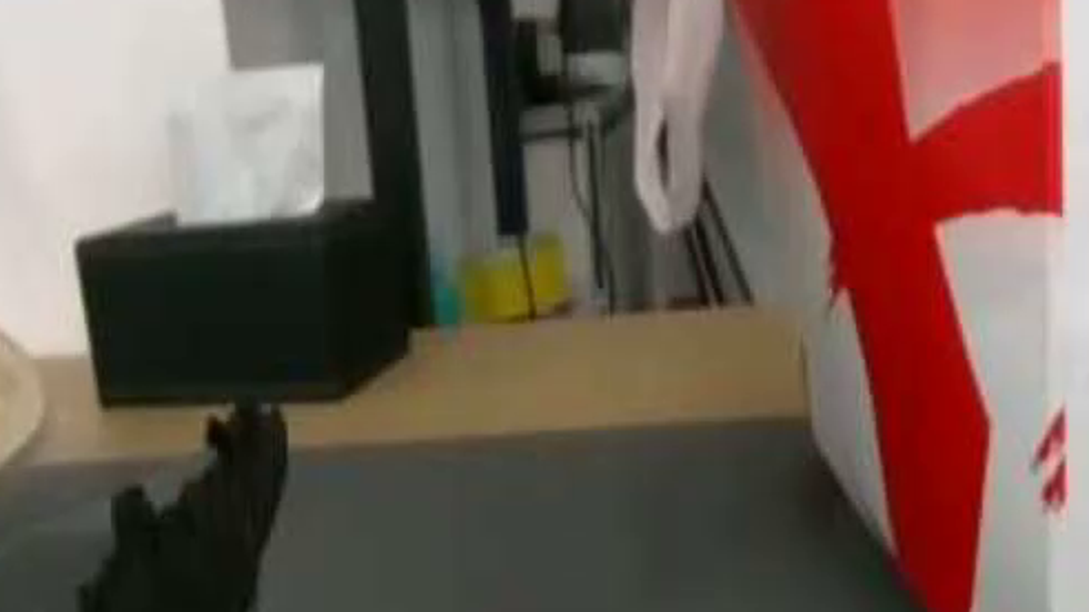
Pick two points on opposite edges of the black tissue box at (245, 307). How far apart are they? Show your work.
Actual size ≈ 22.3 cm
Opposite edges: (87, 320), (401, 295)
Size in the image = √((401 - 87)² + (320 - 295)²) = 315 px
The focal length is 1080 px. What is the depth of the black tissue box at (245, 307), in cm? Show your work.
Depth = focal length × actual size / size in the image = 1080 × 22.3 / 315 = 76.5 cm
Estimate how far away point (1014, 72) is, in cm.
30.2
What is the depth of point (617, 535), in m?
0.532
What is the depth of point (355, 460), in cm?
65.2
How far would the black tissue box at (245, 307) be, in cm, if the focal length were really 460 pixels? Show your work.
Depth = focal length × actual size / size in the image = 460 × 22.3 / 315 = 32.6 cm
